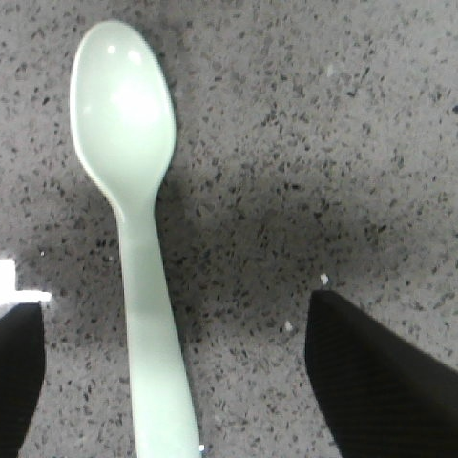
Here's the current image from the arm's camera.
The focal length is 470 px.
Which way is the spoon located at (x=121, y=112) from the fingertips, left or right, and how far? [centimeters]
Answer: 1.6cm to the left to line up with the spoon located at (x=121, y=112).
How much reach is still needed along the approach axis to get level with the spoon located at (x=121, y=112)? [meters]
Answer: About 0.046m along the axis.
